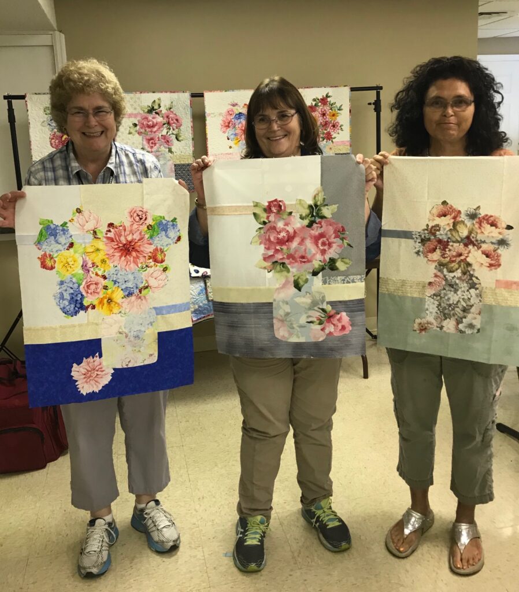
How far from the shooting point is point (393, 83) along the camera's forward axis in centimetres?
354

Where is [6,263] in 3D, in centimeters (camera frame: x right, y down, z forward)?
(-158, -20, 322)

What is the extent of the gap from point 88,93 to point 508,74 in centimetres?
528

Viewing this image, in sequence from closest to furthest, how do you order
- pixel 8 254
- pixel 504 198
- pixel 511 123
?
pixel 504 198 < pixel 8 254 < pixel 511 123

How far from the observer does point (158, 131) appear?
3.12 meters

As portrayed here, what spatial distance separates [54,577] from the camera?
155cm

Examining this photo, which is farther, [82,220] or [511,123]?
[511,123]

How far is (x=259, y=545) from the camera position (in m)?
1.56

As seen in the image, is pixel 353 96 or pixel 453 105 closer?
pixel 453 105

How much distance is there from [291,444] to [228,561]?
75 centimetres

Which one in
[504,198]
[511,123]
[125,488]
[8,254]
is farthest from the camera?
[511,123]

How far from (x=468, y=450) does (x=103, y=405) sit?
3.52 ft

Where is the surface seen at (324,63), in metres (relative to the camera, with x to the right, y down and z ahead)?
(0.43, -1.55, 3.43)

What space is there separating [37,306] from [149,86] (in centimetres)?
228

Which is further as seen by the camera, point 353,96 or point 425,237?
point 353,96

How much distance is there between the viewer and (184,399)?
2.81 metres

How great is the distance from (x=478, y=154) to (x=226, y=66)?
231 centimetres

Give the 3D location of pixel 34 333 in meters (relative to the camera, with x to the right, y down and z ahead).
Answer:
(-0.60, 0.10, 1.37)

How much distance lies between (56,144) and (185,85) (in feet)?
2.89

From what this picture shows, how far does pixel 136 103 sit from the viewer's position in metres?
3.07

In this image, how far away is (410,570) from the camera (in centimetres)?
153

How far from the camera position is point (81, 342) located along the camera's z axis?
4.64 ft

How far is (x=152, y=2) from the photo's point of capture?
311cm
